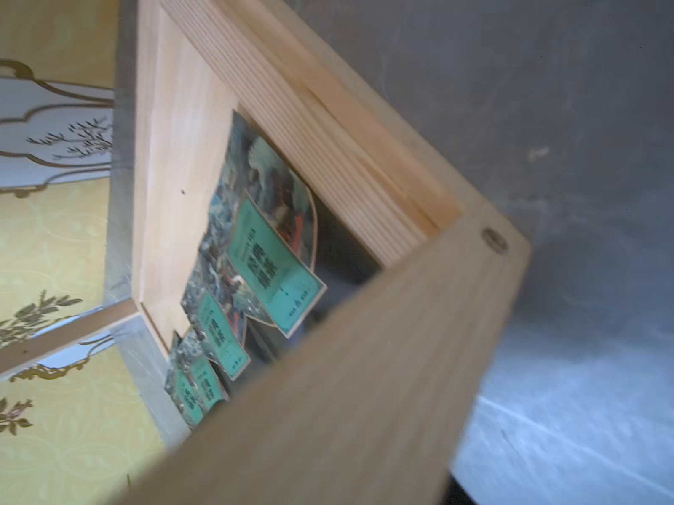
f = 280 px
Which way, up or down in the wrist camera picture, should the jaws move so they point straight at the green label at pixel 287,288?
Up.
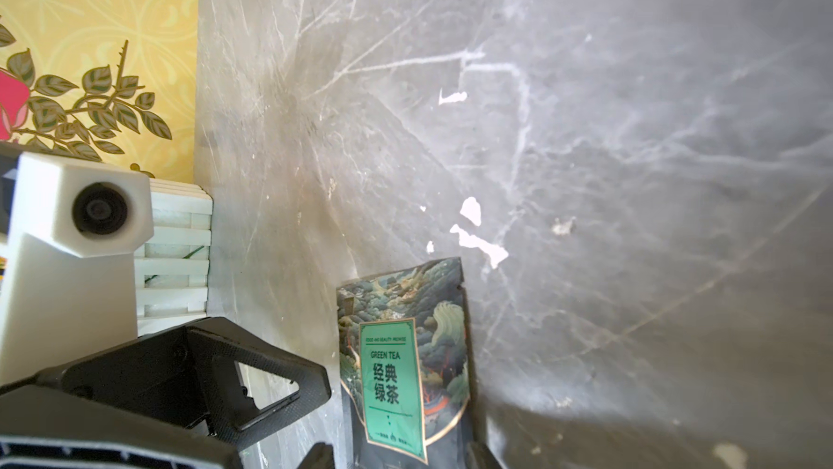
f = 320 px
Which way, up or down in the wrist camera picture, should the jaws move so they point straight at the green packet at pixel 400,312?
Up.
